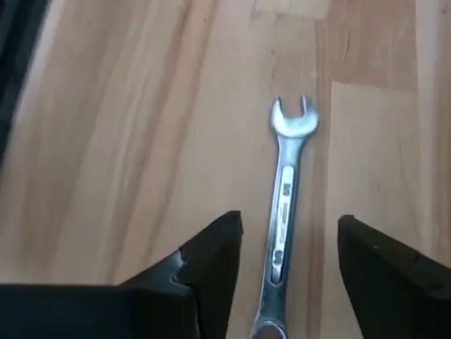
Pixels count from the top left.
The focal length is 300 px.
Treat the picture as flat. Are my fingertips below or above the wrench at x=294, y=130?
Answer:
The fingertips appear below the wrench at x=294, y=130 in the picture.
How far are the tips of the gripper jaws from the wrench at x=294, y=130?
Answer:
4.6 cm in a straight line.
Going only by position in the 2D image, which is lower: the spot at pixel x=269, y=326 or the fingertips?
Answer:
In the 2D image, the spot at pixel x=269, y=326 appears lower than the fingertips.
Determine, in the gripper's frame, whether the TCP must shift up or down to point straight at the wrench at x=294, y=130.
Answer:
You'd move up.
